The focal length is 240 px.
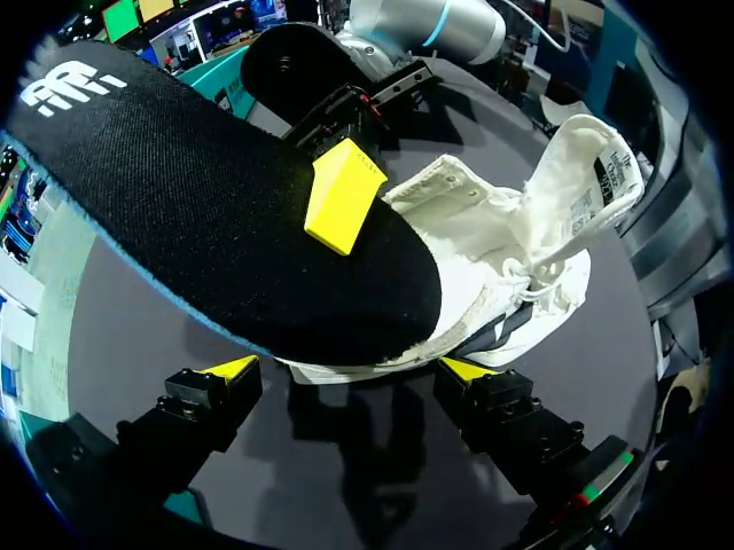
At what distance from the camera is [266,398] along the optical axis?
164 mm

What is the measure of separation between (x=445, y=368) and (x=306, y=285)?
7.2cm

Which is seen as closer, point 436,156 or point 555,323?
point 555,323

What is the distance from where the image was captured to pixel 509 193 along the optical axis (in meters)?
0.118

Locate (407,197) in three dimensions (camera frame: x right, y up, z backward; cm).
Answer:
(2.5, 4.0, -12.1)

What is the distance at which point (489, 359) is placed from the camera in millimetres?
152

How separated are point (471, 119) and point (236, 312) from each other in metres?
0.468

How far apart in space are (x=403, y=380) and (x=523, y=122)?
21.69 inches

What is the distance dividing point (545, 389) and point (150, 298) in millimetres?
421

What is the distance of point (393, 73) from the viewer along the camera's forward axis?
10.6 cm

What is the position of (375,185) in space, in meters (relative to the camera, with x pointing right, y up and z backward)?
(0.007, 0.036, -0.094)

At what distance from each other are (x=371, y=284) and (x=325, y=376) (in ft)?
0.326

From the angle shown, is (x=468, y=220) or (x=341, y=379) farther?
(x=341, y=379)

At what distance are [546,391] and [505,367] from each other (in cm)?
5.5

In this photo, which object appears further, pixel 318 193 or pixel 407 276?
pixel 407 276

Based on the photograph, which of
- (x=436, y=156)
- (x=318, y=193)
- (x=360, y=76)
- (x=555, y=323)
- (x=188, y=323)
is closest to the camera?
(x=318, y=193)

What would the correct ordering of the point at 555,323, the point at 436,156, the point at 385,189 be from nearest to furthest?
the point at 555,323, the point at 385,189, the point at 436,156

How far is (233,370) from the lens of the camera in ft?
0.272

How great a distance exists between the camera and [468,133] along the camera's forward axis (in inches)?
12.37

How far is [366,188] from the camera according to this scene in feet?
0.299

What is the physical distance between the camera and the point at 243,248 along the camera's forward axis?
59 millimetres

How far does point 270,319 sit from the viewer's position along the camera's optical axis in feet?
0.194

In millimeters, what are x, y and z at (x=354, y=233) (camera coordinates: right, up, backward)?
(-2, 16, -90)
